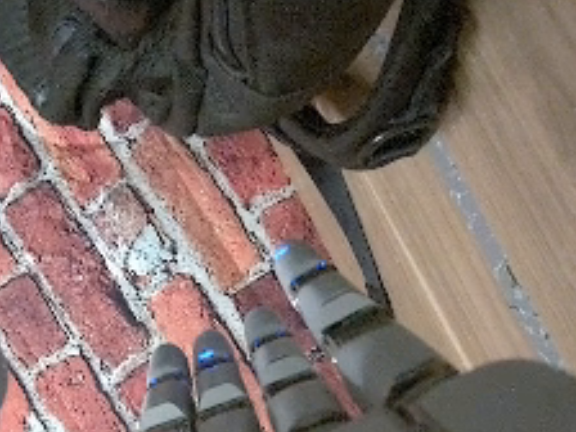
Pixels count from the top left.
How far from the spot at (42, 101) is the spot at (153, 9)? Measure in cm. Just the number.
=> 12.0
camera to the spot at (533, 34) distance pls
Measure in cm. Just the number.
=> 24.8
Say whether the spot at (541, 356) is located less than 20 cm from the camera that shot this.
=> Nope.
